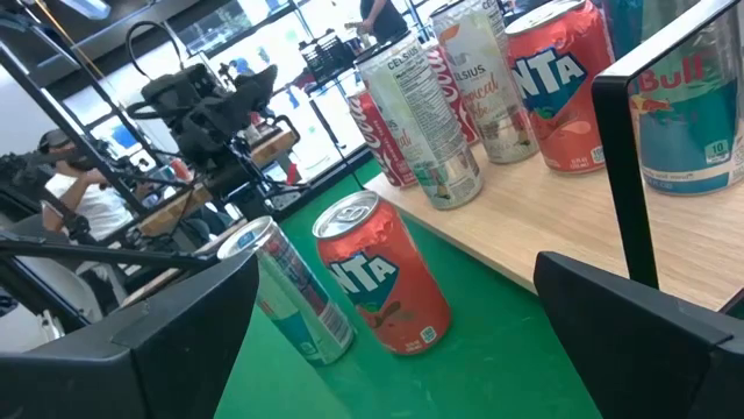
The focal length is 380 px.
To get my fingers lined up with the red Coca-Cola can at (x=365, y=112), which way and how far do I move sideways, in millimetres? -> left by 14 millimetres
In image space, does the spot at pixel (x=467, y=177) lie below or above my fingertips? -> above
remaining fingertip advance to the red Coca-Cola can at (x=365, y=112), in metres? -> 0.315 metres
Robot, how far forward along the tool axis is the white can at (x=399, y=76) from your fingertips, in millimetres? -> 218 millimetres
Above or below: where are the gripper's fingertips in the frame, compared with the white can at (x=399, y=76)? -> below
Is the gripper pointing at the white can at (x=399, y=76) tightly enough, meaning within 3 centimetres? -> no
